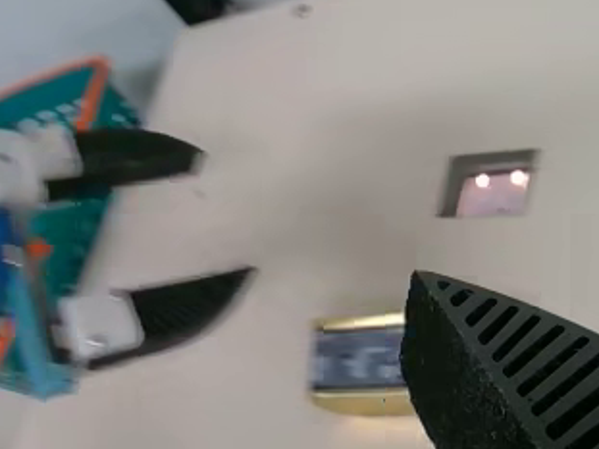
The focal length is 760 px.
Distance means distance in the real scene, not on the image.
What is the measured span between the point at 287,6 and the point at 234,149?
0.164 m

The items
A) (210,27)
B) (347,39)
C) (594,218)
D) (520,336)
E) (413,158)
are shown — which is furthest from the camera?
(210,27)

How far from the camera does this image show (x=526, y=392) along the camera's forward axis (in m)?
0.092

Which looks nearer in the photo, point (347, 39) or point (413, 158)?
point (413, 158)

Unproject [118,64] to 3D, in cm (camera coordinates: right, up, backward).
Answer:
(-25.5, 22.3, -106.5)

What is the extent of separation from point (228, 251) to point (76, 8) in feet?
1.633

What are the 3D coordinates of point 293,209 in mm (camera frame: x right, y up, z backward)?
(-6, 12, -632)

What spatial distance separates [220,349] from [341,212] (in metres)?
0.144

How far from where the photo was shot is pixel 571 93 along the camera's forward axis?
1.796ft

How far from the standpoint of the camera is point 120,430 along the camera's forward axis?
613mm

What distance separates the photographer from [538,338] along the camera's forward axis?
0.319 ft

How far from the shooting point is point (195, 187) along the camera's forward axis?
28.10 inches

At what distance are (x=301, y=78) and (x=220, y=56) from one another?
12.4cm

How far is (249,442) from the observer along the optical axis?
0.540 metres

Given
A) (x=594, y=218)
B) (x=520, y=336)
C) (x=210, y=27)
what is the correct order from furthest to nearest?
(x=210, y=27) > (x=594, y=218) > (x=520, y=336)

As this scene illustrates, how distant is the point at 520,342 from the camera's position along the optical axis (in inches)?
3.85

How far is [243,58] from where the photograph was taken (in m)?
0.770

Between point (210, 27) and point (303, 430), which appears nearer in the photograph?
point (303, 430)

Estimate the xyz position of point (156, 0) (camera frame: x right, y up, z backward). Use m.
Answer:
(-0.171, 0.264, -0.914)

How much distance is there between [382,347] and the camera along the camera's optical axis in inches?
18.12

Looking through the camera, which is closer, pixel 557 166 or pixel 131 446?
pixel 557 166

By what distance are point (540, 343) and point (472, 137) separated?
1.605 feet

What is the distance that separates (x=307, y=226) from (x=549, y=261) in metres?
0.194
